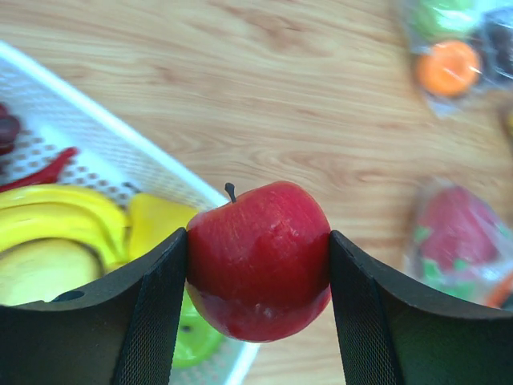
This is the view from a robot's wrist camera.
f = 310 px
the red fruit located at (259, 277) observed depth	0.119 m
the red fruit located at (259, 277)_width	0.059 m
